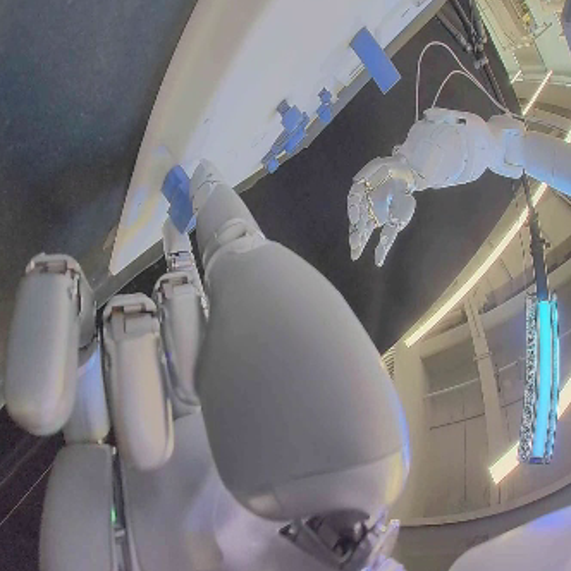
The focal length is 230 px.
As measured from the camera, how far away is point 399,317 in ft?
4.533

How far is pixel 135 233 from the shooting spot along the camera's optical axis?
0.133m

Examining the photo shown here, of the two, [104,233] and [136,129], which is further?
[104,233]

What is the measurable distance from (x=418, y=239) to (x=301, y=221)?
0.679 m

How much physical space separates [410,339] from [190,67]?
2.893 meters

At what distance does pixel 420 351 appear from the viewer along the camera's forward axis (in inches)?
119.45

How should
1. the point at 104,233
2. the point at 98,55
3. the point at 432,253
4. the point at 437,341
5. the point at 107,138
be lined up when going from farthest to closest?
1. the point at 437,341
2. the point at 432,253
3. the point at 104,233
4. the point at 107,138
5. the point at 98,55

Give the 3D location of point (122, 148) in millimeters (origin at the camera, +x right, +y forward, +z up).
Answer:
(-60, 66, 42)

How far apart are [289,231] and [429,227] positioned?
79.7 cm

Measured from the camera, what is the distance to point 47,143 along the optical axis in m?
0.034

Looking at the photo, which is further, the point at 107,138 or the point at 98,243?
the point at 98,243

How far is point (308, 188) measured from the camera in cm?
116.0

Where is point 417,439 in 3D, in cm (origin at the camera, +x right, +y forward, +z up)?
(152.9, 224.7, -137.1)

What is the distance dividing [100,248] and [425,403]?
3500mm

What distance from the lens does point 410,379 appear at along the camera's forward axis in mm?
2498

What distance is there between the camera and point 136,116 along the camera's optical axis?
0.060 m

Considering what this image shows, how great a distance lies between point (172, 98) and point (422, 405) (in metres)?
3.419

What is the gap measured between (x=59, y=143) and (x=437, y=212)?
1.472m

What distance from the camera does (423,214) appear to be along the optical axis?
1165 millimetres

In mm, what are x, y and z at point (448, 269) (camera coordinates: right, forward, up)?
(999, 1258, 65)

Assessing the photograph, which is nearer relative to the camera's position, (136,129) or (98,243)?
(136,129)

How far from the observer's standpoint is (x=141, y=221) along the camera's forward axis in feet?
0.415

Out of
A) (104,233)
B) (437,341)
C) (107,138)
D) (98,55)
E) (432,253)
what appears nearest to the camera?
(98,55)
